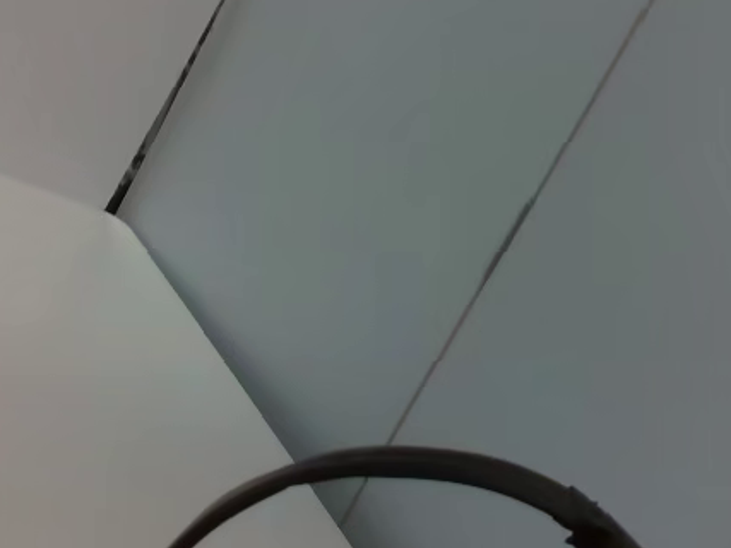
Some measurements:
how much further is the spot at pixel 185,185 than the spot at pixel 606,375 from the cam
around 33.0 cm
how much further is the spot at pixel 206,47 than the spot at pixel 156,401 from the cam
around 24.3 cm
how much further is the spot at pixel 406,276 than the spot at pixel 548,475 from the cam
around 11.1 cm
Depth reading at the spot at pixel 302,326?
around 65.8 cm
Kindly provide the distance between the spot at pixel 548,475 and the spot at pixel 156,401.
around 22.7 cm
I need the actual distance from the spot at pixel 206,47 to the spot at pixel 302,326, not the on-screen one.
around 29.0 cm
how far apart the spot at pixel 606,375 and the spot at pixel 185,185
around 42.9 cm
